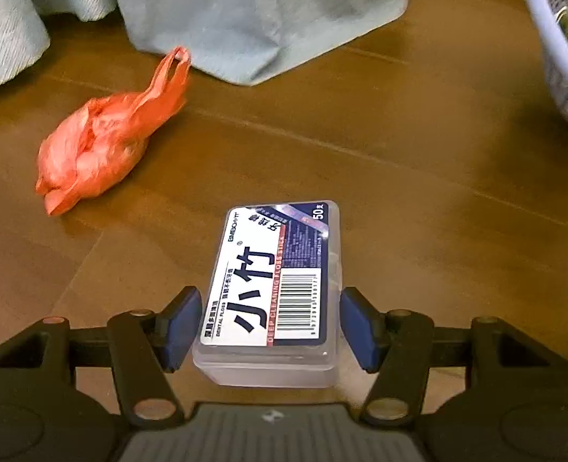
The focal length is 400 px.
Q: Determine whether the surface at 17,55 is located at a distance greater than 0.6 m from the camera.
A: No.
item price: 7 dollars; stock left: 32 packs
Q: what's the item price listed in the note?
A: 7 dollars
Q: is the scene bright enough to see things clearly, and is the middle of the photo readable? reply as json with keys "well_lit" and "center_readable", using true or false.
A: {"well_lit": true, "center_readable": true}
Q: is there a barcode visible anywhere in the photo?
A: yes, there's a barcode on the label of the small box.
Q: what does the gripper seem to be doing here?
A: it looks like it's picking up or lining up to grasp a small labelled plastic box.
